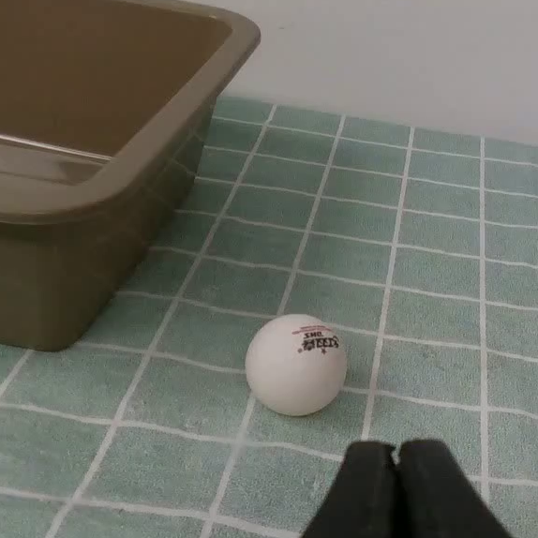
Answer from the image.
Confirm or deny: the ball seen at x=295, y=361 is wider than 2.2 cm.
Yes.

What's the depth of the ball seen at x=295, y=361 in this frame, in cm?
32.2

